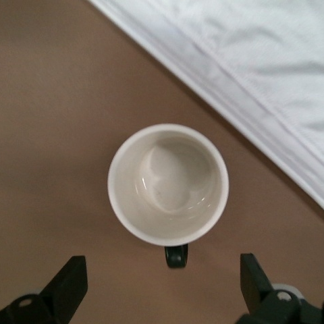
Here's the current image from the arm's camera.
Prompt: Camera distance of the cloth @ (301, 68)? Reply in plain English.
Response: The cloth @ (301, 68) has a depth from the camera of 261 mm.

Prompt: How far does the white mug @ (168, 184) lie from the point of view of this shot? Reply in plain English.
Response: The white mug @ (168, 184) is at a depth of 276 mm.

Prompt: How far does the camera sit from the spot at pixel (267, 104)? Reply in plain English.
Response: The distance between the lens and the spot at pixel (267, 104) is 264 mm.

